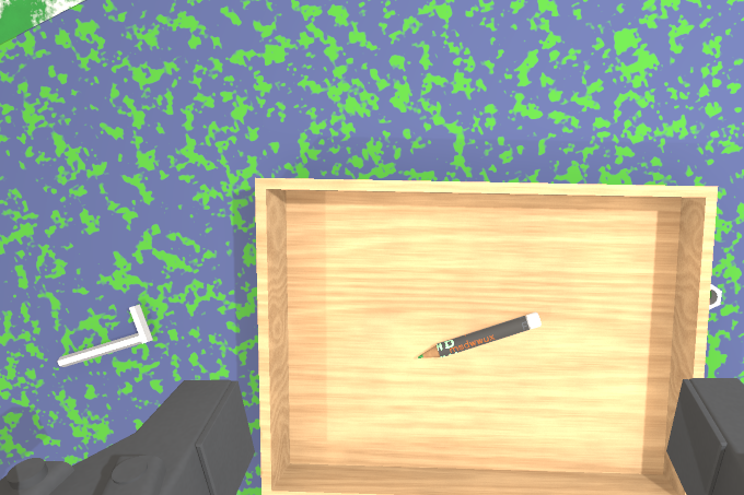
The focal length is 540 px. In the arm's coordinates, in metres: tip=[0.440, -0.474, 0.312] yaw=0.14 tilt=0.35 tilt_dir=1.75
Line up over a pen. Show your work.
Pen: at (484, 336)
Spot straight below the gripper: (463, 262)
Offset right in the image ≈ 0.014 m
Offset up in the image ≈ -0.049 m
Image right, in the arm's axes = (cos(yaw), sin(yaw)) = (cos(0.14), sin(0.14)) = (0.990, 0.140)
Image up, in the arm's axes = (-sin(yaw), cos(yaw)) = (-0.140, 0.990)
Move = offset right × image right + offset up × image up = 0.014 × (0.990, 0.140) + (-0.049) × (-0.140, 0.990) = (0.021, -0.047) m
New position = tip + move = (0.440, -0.474) + (0.021, -0.047) = (0.461, -0.521) m
Distance to move = √(0.021² + (-0.047)²) = 0.051 m
Lined up before the move (within 0.02 m)? 0.051 ≥ 0.02, so no
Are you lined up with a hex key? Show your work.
Hex key: at (114, 344)
Spot straight below the gripper: (463, 262)
Offset right in the image ≈ -0.248 m
Offset up in the image ≈ -0.057 m
Image right, in the arm's axes = (cos(yaw), sin(yaw)) = (cos(0.14), sin(0.14)) = (0.990, 0.140)
Image up, in the arm's axes = (-sin(yaw), cos(yaw)) = (-0.140, 0.990)
Move = offset right × image right + offset up × image up = -0.248 × (0.990, 0.140) + (-0.057) × (-0.140, 0.990) = (-0.238, -0.091) m
New position = tip + move = (0.440, -0.474) + (-0.238, -0.091) = (0.202, -0.565) m
Distance to move = √((-0.238)² + (-0.091)²) = 0.255 m
Lined up (within 0.02 m)? 0.255 ≥ 0.02, so no
